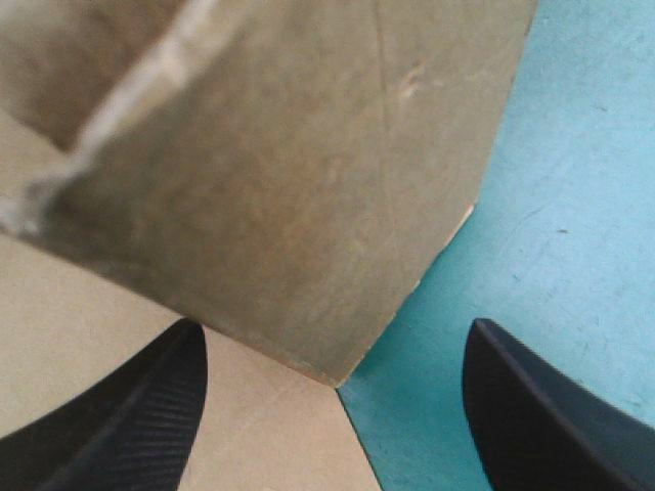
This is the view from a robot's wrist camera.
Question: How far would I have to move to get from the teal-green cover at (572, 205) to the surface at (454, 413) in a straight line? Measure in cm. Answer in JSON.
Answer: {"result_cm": 10.0}

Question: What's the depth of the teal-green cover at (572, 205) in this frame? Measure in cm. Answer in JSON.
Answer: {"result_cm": 21.5}

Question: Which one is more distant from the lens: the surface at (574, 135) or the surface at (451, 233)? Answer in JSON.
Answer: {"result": "surface at (574, 135)"}

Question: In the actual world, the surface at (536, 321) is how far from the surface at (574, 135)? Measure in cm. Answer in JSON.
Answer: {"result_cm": 8.2}

